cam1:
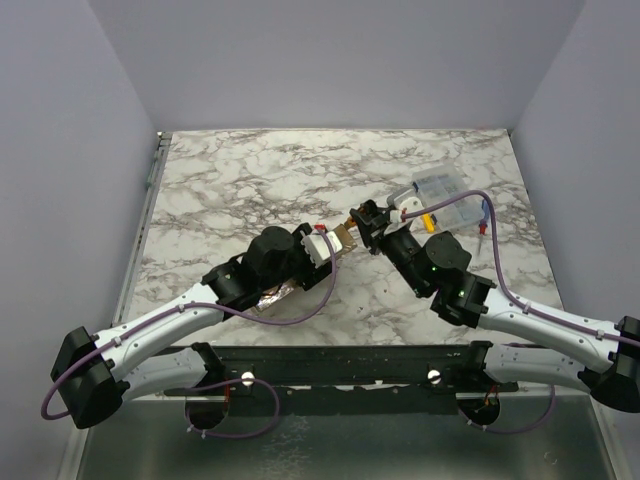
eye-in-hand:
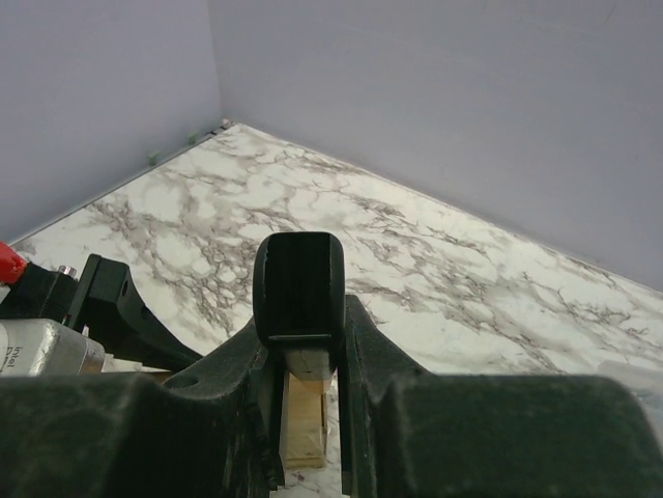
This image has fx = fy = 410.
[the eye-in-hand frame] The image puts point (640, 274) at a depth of 24.0 inches.
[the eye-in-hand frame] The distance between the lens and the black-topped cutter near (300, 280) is 3.3 inches.
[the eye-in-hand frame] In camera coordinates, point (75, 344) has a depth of 4.7 inches.
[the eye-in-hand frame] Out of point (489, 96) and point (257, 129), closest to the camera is point (489, 96).
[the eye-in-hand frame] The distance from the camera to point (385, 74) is 25.8 inches.
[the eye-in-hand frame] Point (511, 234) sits 26.5 inches from the camera.
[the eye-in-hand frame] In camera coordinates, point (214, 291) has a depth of 21.6 inches.
